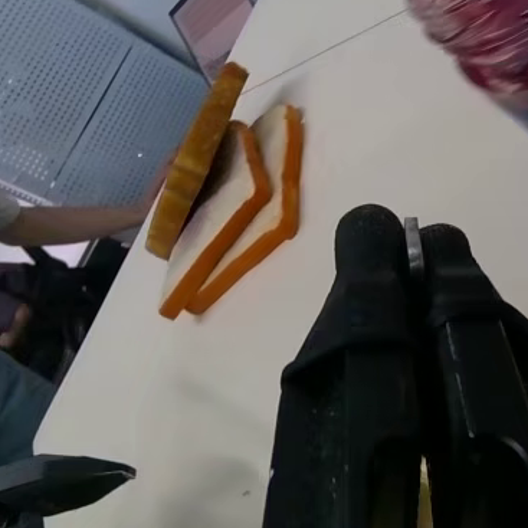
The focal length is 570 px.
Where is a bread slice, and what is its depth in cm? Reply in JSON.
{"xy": [193, 161], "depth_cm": 34.0}
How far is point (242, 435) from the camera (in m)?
0.255
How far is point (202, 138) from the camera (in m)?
0.352
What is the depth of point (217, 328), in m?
0.331
